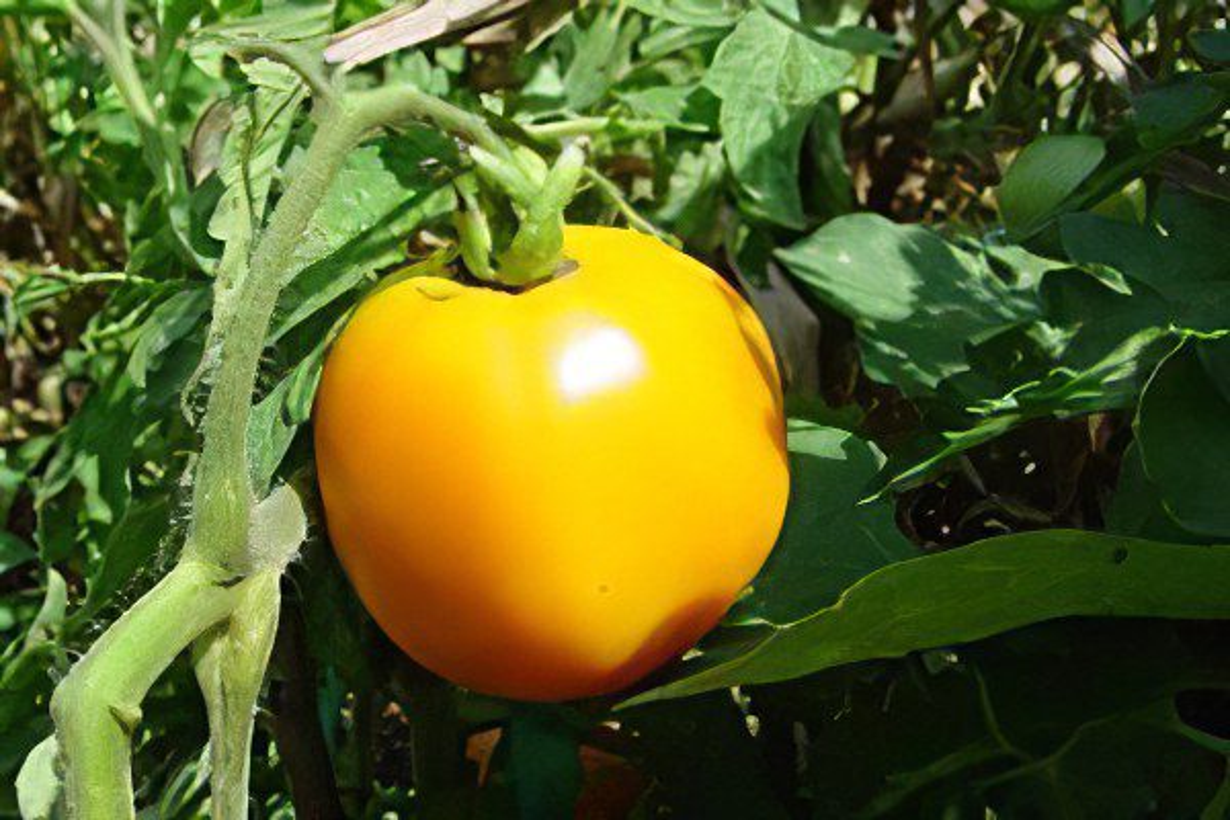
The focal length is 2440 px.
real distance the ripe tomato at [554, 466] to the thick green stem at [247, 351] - 6.2 cm.
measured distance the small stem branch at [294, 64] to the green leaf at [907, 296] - 14.7 cm.
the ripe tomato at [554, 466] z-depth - 39.9 cm.
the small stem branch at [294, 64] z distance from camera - 37.1 cm.
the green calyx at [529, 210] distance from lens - 41.3 cm.
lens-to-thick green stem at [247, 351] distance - 36.0 cm.
